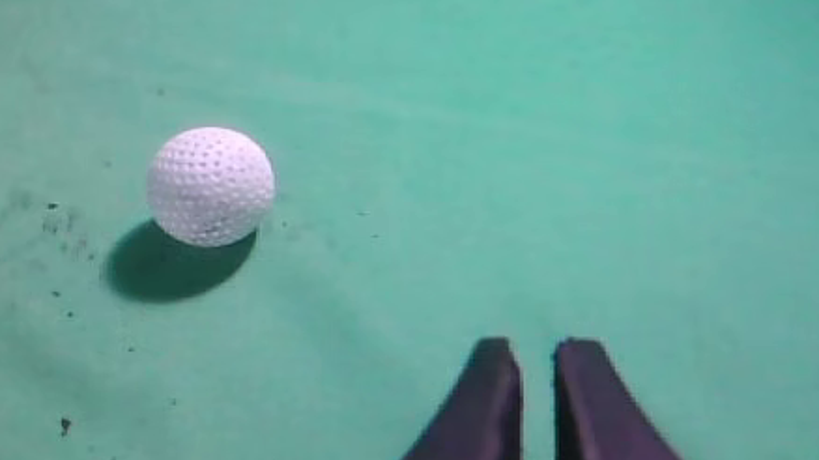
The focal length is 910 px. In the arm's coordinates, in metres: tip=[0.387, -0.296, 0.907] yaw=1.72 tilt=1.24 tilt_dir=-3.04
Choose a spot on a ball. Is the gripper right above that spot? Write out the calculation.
Ball: at (210, 186)
Where the gripper would land: below the image
Gap right in the image ≈ -0.082 m
Gap up in the image ≈ 0.128 m
Image right, in the arm's axes = (cos(yaw), sin(yaw)) = (cos(1.72), sin(1.72)) = (-0.149, 0.989)
Image up, in the arm's axes = (-sin(yaw), cos(yaw)) = (-0.989, -0.149)
Move = gap right · image right + gap up · image up = -0.082 · (-0.149, 0.989) + 0.128 · (-0.989, -0.149) = (-0.114, -0.100) m
New position = tip + move = (0.387, -0.296) + (-0.114, -0.100) = (0.273, -0.396) m
Length of the move = √((-0.114)² + (-0.100)²) = 0.152 m
Lined up (within 0.02 m)? 0.152 ≥ 0.02, so no
